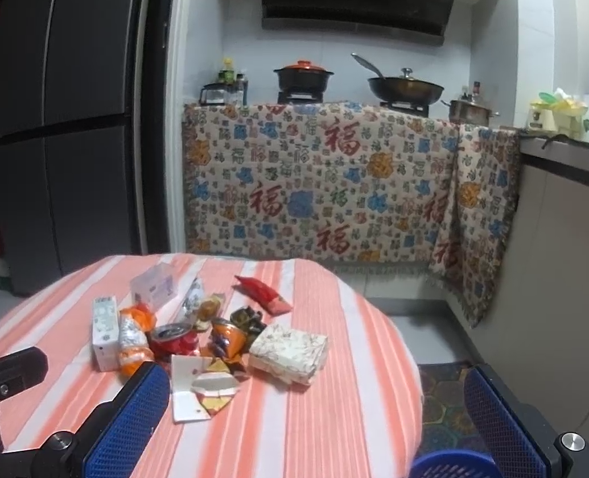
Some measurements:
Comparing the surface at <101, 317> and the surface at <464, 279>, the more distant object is the surface at <464, 279>.
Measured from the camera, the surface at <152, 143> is 1115 millimeters away.
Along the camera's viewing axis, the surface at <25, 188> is 1170 millimeters out.
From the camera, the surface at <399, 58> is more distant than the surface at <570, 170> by 889 millimeters.
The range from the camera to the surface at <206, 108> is 1133 millimeters.
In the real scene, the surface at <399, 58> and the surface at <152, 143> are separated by 1218 millimeters, point to point.
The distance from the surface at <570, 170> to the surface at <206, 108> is 1114 millimeters.
